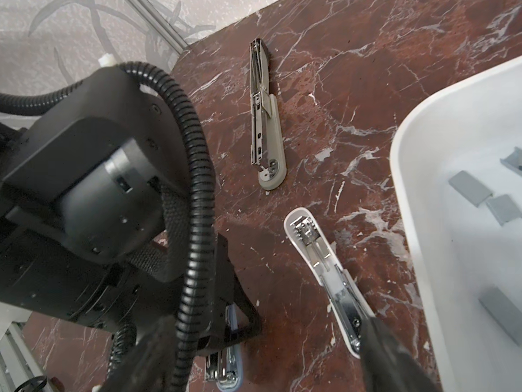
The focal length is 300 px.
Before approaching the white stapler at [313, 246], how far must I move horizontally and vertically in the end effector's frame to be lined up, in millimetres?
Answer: right 44 mm, then down 86 mm
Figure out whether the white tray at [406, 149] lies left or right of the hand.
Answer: right
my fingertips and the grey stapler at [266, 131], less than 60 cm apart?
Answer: yes
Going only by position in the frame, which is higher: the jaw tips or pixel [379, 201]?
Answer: pixel [379, 201]
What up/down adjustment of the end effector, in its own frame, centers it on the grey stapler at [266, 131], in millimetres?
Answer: down 57 mm
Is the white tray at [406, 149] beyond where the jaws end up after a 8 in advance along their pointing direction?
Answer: no
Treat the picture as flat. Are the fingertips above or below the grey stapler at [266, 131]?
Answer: below
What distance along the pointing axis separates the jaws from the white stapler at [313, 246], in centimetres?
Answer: 13.1 cm
